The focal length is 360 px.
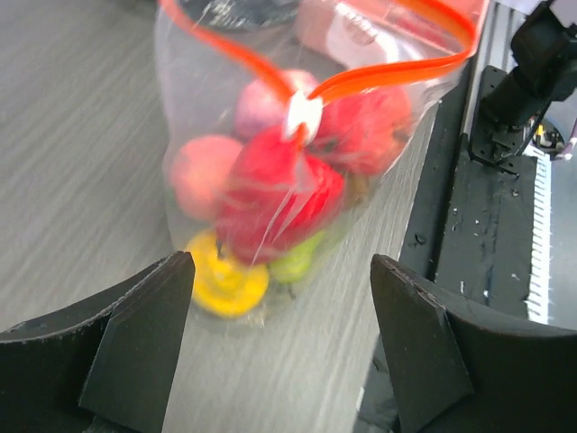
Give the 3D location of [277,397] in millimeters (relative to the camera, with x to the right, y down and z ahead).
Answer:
(-10, 148, 291)

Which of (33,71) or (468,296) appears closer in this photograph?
(468,296)

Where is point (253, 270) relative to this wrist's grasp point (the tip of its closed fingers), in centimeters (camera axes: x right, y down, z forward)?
(-2.2, 1.9, 10.6)

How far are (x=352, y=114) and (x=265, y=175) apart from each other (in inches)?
2.71

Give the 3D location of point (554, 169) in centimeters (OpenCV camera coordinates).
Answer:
(36.1, -6.7, 47.8)

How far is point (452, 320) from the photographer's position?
3.17 inches

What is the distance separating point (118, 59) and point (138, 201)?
8.02 inches

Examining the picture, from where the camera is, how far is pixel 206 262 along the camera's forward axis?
262mm

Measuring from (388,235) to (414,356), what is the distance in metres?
0.293

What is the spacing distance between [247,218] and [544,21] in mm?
406

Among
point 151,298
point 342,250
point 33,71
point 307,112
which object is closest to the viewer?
point 151,298

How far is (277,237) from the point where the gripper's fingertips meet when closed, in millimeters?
69

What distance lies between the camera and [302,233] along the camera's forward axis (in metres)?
0.214

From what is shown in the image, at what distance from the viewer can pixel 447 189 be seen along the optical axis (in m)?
0.436

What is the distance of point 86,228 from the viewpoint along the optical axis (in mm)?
326

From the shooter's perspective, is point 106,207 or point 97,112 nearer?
point 106,207

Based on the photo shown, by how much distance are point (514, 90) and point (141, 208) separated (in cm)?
46.8

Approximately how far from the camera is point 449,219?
1.336 ft

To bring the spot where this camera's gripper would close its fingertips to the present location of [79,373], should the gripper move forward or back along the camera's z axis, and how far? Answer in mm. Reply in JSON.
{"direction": "back", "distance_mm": 83}

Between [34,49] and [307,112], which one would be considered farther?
[34,49]

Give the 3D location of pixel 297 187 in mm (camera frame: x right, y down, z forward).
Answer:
(5, -18, 199)

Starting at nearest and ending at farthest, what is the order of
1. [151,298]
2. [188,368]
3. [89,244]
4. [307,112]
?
[151,298]
[307,112]
[188,368]
[89,244]

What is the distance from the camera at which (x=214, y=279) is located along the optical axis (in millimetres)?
266

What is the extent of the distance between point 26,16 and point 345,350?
0.535 m

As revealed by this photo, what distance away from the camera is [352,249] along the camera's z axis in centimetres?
36.7

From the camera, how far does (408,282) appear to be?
0.108 m

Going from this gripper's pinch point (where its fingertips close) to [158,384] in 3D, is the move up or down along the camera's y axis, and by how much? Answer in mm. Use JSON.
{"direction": "down", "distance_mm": 33}
